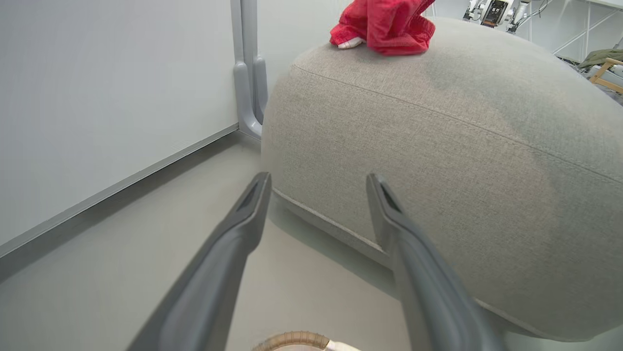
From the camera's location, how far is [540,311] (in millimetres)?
272

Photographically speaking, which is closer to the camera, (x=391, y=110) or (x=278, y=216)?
(x=391, y=110)

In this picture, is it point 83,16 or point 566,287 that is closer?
point 566,287

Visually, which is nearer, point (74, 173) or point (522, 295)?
point (522, 295)

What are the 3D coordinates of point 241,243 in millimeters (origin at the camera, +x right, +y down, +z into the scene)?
(-22, 24, 74)

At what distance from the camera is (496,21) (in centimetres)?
192.6

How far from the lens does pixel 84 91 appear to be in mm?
341

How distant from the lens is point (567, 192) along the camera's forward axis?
0.220 m

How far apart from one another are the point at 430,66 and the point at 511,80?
0.103 m

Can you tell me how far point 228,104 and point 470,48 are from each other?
1.722ft

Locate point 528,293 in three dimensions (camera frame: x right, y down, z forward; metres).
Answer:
(0.258, 0.151, 0.268)

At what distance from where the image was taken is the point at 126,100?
398 millimetres

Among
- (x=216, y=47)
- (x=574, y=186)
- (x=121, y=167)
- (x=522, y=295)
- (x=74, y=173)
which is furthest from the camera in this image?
(x=216, y=47)

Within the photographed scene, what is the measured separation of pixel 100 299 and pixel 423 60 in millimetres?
601

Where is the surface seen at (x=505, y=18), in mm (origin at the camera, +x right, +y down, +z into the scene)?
(1615, -1237, 1892)

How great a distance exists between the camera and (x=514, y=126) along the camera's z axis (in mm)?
243

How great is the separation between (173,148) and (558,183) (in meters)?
0.627

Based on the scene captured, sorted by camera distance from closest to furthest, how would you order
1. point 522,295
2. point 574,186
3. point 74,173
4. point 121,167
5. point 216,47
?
point 574,186, point 522,295, point 74,173, point 121,167, point 216,47

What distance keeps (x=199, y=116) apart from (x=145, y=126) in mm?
121

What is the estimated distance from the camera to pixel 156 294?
369 millimetres

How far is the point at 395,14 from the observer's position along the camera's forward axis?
10.53 inches

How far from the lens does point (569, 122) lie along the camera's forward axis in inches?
9.53

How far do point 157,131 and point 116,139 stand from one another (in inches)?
2.98
